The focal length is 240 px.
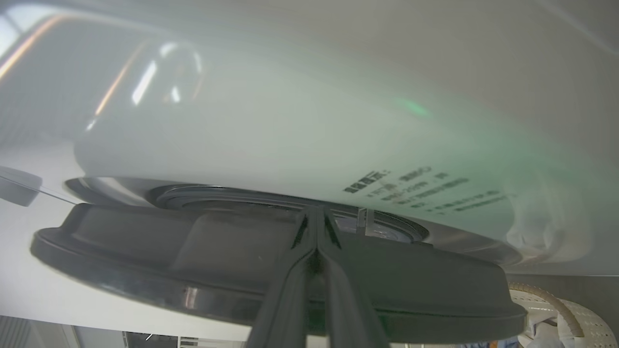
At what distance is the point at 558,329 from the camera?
0.318 m

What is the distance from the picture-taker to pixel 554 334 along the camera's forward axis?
1.045ft

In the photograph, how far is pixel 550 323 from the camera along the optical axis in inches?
12.83
